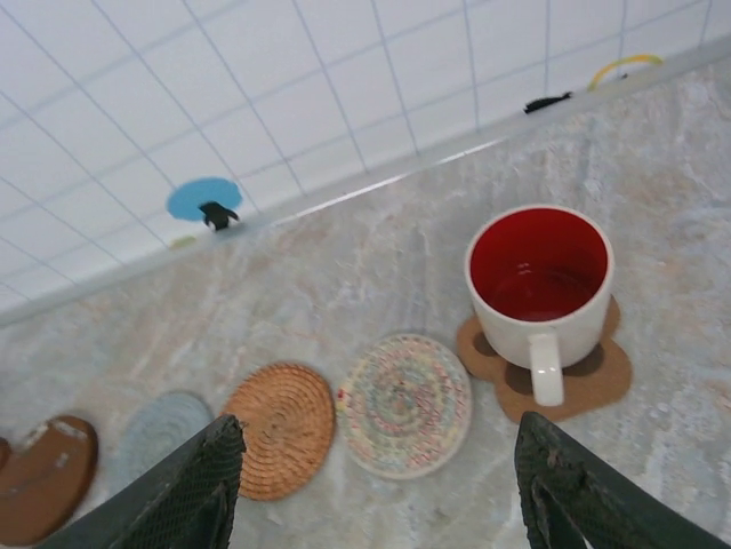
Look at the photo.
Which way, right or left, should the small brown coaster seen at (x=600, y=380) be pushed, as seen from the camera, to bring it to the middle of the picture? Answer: Left
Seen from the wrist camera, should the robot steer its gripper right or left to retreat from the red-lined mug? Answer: Left
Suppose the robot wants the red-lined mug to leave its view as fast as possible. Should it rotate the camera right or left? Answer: Left
